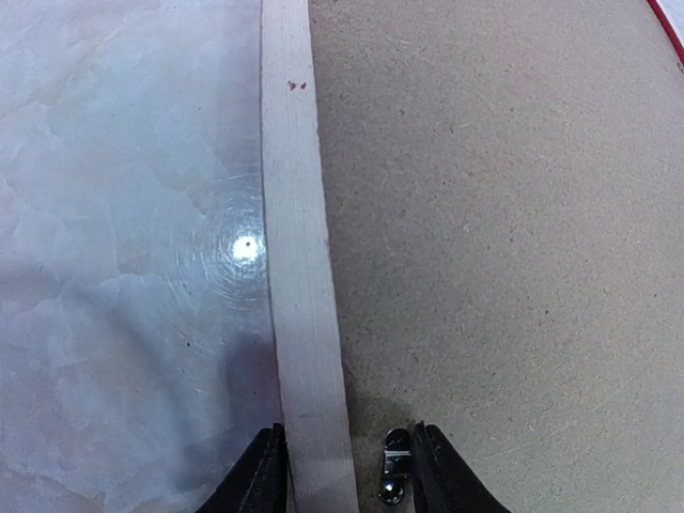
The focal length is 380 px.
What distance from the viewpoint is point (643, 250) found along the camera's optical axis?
5.21 inches

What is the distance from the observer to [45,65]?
10.1 cm

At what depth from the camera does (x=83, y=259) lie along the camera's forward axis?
9.6 centimetres

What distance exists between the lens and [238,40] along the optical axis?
119 mm

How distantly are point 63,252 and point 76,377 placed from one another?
0.125 ft

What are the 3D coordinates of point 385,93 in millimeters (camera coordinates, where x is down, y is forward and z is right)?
(-57, 122, 15)

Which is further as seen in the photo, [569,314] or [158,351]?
[569,314]

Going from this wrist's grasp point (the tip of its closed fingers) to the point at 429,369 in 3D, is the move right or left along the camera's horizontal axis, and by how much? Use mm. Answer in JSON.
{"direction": "right", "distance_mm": 24}

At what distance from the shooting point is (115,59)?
0.108 m

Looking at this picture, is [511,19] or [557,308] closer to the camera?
[557,308]

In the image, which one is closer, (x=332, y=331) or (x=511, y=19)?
(x=332, y=331)

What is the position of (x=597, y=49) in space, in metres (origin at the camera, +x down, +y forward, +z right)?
(-0.116, 0.155, 0.142)

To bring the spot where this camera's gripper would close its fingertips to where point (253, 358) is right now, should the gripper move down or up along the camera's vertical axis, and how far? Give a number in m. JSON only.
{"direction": "up", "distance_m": 0.022}

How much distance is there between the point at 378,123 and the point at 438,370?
0.080 meters

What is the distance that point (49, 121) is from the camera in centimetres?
9.9

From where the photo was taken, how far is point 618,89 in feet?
0.499

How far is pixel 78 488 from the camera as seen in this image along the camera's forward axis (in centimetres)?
8.2

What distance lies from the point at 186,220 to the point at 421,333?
7.7 centimetres

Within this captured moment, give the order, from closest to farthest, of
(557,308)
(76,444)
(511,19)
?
(76,444) < (557,308) < (511,19)

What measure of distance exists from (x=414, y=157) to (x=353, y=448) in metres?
0.091

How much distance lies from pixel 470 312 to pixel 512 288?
18mm

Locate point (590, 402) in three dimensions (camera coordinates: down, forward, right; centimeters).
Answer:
(5.5, 11.4, 9.3)

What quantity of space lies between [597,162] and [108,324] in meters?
0.194

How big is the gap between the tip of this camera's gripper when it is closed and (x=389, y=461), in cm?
1.3

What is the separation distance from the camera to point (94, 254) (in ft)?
0.317

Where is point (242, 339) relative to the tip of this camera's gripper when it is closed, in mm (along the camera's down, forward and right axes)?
(-28, 8, -30)

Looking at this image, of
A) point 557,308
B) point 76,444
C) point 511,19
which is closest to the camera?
point 76,444
